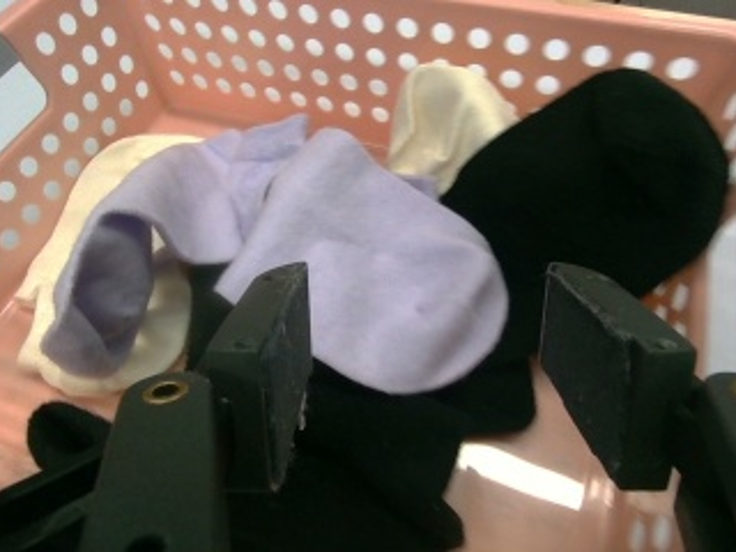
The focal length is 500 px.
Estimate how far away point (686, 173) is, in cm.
14.6
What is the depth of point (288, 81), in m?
0.25
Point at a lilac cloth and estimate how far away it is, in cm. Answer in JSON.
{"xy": [410, 316], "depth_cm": 17.4}
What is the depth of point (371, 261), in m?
0.19
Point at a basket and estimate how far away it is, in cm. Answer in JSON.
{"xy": [182, 65], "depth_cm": 26.2}
